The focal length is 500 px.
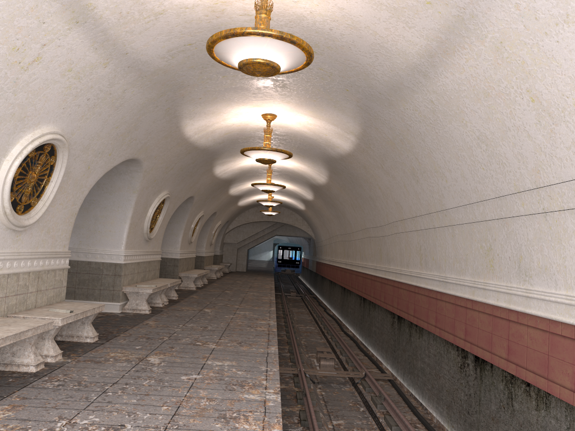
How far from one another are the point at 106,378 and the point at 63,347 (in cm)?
168

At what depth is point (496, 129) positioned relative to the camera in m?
4.95

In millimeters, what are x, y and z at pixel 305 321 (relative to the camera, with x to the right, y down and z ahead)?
(681, 3968, 18569)

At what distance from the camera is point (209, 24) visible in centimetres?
561

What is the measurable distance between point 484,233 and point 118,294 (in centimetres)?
704

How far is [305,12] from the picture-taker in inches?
209

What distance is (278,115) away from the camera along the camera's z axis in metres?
9.54

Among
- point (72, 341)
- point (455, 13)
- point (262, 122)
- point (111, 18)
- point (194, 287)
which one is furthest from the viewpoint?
point (194, 287)

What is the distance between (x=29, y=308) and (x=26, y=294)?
0.21 metres

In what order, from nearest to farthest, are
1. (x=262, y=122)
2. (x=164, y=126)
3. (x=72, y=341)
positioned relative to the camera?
(x=72, y=341) < (x=164, y=126) < (x=262, y=122)

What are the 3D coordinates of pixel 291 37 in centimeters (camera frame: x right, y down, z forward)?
(3, -152, 425)

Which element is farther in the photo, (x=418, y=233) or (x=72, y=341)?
(x=418, y=233)

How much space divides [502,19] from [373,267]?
9.33m

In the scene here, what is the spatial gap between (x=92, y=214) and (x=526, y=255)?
797 cm

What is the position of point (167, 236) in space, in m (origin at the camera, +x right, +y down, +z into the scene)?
(-3.85, 0.67, 15.93)

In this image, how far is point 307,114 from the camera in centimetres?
906

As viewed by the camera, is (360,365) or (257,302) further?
(257,302)

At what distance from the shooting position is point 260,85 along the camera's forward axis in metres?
7.83

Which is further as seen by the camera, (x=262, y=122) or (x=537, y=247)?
(x=262, y=122)

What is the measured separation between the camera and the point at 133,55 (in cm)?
565

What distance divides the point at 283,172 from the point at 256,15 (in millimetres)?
11669

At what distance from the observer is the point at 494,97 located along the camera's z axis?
467 centimetres

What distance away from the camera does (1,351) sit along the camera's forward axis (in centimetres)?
524
